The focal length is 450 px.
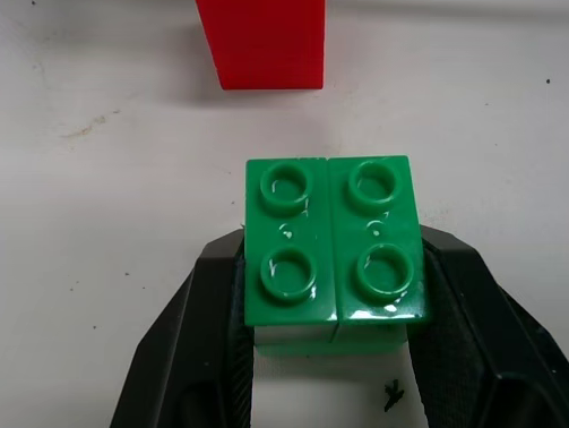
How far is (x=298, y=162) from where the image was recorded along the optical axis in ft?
0.281

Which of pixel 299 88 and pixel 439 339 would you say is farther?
pixel 299 88

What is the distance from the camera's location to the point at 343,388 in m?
0.090

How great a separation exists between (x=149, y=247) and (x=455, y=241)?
0.229 feet

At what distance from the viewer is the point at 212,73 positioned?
13.2 cm

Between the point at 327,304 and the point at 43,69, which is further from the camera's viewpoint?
the point at 43,69

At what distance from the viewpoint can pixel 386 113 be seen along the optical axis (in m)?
0.124

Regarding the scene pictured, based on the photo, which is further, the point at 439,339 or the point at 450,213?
the point at 450,213

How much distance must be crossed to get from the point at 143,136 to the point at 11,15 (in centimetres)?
7.0

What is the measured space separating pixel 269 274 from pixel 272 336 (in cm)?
1.4

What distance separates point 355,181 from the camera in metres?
0.084

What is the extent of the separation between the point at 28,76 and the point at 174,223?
72mm

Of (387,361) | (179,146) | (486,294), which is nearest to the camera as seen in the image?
(486,294)

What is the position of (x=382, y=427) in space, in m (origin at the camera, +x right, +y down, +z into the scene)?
(0.019, 0.042, 0.087)

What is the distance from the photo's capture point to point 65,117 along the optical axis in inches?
5.09

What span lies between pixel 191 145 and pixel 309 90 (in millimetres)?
37

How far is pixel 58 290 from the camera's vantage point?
0.350ft

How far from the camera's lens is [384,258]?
8.0 cm

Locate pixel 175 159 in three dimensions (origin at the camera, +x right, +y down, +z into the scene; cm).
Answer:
(-2.9, -1.5, 12.1)

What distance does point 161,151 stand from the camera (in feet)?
0.403

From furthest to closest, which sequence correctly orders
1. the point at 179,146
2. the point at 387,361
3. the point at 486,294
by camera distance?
the point at 179,146 → the point at 387,361 → the point at 486,294

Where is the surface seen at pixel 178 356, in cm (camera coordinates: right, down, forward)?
(-1.5, 2.0, 6.3)

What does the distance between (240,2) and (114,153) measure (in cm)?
5.3
